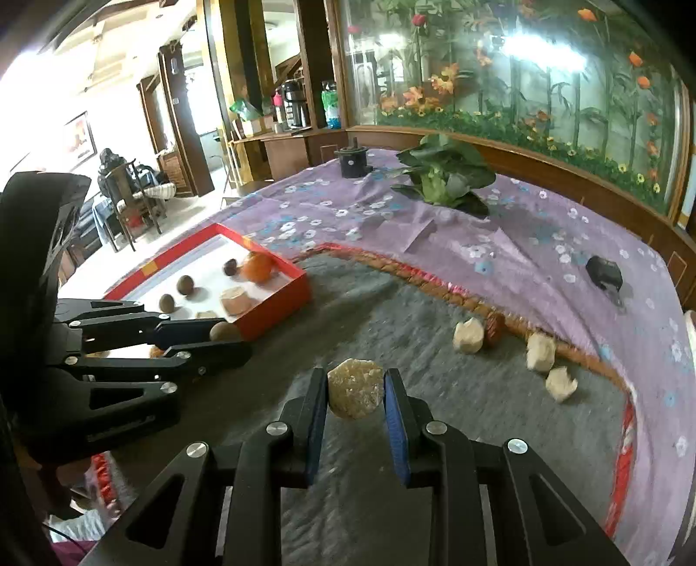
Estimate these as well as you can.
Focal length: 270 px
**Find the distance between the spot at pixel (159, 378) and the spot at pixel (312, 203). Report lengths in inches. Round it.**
16 inches

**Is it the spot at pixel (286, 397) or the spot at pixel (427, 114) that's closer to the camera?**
the spot at pixel (286, 397)

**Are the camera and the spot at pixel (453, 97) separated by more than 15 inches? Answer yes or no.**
yes

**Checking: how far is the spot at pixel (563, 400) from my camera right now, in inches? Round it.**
6 inches

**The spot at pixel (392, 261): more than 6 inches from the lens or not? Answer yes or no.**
yes

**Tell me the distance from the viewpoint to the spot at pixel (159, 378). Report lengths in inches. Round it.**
4 inches

